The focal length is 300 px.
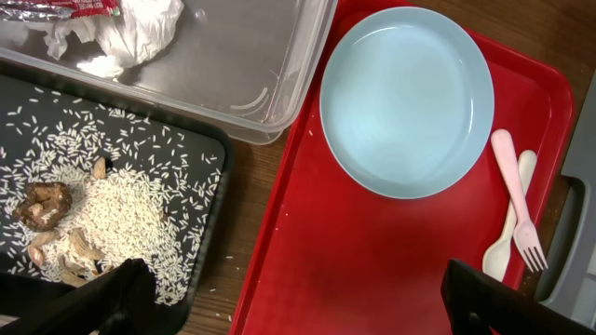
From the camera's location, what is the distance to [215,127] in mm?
263

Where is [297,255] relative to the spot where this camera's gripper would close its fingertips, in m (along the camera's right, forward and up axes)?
(-0.001, 0.209, -0.054)

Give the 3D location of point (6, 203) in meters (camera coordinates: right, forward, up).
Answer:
(-0.249, 0.254, -0.030)

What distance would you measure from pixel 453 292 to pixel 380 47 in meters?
0.267

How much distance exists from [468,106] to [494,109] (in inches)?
1.50

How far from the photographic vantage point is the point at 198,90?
0.904 ft

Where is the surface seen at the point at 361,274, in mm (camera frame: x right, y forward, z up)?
(66, 318, -111)

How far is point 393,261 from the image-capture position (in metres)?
0.323

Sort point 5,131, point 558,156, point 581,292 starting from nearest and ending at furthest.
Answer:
point 5,131 < point 581,292 < point 558,156

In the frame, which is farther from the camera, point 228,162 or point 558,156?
point 558,156

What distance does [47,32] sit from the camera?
24.0cm

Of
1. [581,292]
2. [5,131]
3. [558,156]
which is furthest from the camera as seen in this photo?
[558,156]

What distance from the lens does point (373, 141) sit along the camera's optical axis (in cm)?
30.8

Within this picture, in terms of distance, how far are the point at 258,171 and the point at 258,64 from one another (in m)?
0.101

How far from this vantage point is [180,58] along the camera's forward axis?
0.271m

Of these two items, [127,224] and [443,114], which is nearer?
[127,224]

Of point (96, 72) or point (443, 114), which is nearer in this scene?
point (96, 72)

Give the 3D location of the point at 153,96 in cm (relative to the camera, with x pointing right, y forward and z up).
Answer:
(-11.8, 24.2, 5.8)

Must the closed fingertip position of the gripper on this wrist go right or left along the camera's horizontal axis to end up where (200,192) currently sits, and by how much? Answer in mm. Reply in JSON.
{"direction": "left", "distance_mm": 92}

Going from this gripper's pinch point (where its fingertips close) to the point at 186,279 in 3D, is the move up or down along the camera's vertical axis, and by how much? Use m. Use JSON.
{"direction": "down", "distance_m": 0.072}

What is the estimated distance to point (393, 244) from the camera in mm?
322

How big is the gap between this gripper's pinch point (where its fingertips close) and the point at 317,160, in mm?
211

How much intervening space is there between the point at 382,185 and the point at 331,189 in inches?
2.03

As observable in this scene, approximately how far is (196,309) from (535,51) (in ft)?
1.508

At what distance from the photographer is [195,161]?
28.0 centimetres

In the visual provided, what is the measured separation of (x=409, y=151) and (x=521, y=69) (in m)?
0.160

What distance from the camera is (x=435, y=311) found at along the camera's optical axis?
0.336 meters
